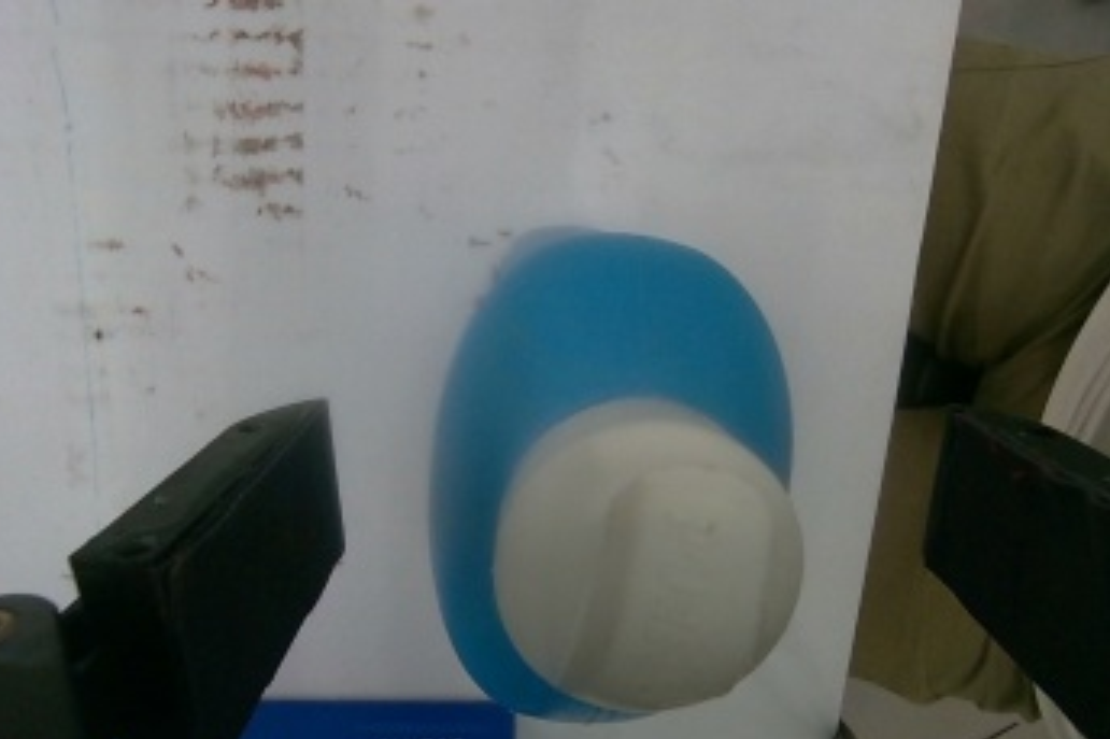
width (the white cap): 3.1 centimetres
estimated depth of the white cap: 6.3 centimetres
